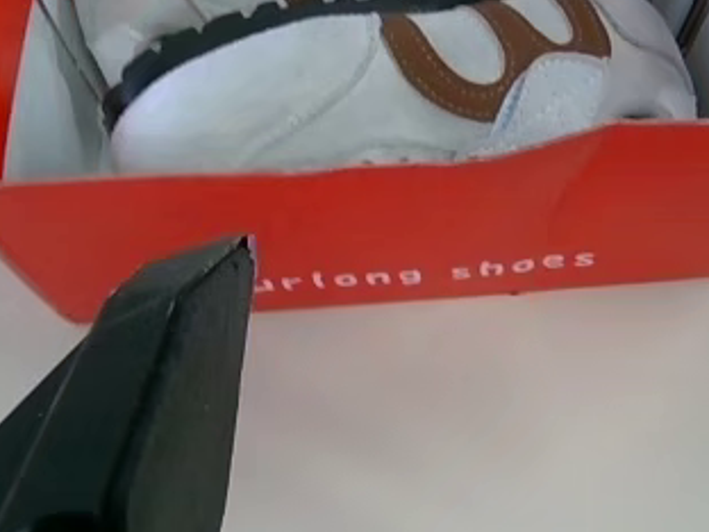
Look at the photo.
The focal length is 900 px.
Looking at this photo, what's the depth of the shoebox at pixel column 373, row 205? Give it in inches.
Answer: 7.4 inches
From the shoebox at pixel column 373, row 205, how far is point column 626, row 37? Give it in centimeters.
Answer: 9.0 centimeters
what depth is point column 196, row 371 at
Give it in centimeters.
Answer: 7.9 centimeters
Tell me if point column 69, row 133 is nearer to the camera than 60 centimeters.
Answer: yes
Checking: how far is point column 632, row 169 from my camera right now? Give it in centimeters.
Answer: 18.4 centimeters
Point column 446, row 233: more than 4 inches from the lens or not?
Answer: yes
